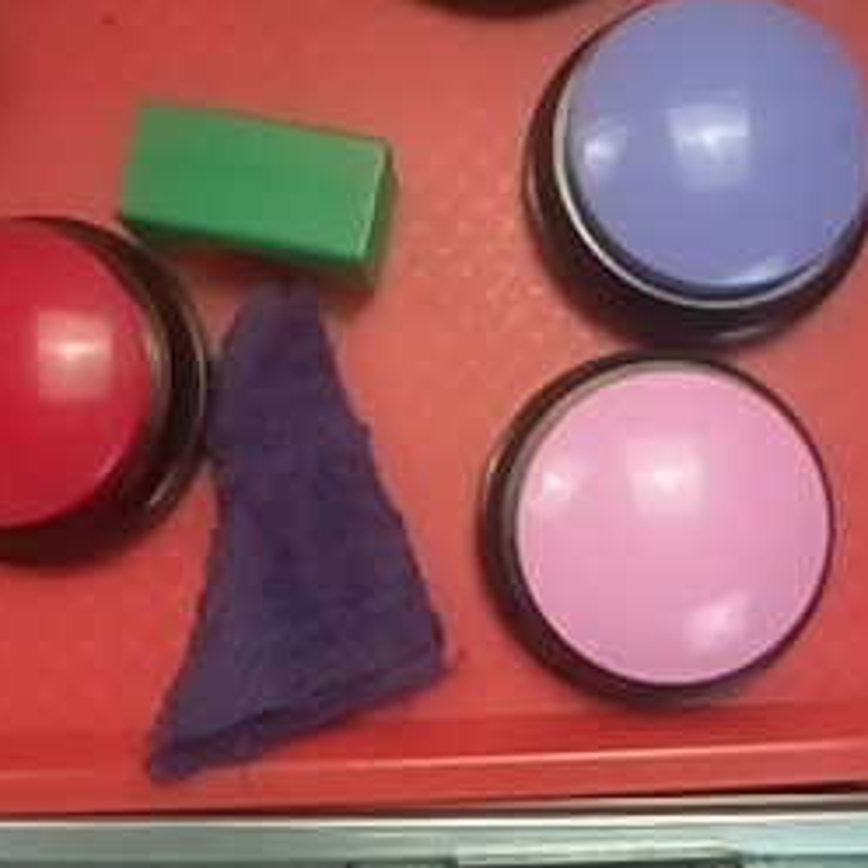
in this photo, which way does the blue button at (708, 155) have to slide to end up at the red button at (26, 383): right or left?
left
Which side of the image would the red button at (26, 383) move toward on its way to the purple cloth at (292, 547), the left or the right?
right
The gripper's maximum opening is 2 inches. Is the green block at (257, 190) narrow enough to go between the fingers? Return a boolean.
true
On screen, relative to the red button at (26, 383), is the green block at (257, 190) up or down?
up
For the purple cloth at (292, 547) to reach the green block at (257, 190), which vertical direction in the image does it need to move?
up
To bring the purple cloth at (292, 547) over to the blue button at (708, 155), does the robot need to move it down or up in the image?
up
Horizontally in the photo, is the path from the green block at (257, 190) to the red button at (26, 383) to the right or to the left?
left
